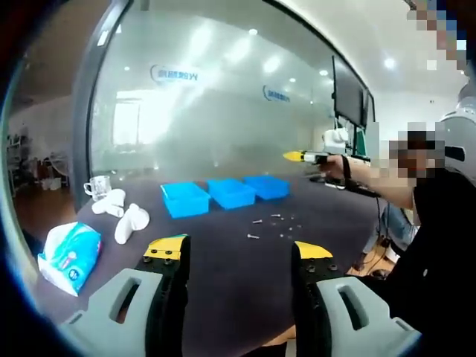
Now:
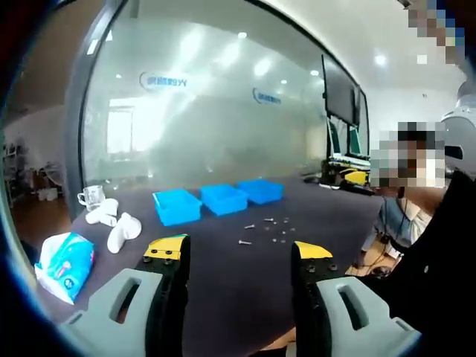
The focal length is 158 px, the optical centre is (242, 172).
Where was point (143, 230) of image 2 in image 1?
[151, 222]
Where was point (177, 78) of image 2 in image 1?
[188, 72]
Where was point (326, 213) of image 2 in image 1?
[332, 211]
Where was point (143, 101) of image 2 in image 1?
[152, 93]
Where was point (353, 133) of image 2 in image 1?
[360, 134]
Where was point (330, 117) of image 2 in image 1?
[338, 117]
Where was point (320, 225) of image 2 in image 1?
[325, 223]
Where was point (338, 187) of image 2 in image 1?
[344, 187]
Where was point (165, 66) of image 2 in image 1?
[175, 60]
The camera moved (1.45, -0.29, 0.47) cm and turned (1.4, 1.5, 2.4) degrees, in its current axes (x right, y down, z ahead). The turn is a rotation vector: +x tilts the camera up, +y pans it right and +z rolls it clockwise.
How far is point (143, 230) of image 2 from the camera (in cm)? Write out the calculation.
Same point in image 1: (151, 222)
Lens distortion: too large to triangulate
Depth by eye ≈ 32.0 cm
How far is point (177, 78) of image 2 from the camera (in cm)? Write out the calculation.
Same point in image 1: (188, 72)
Lens distortion: too large to triangulate
Depth by eye ≈ 61.3 cm
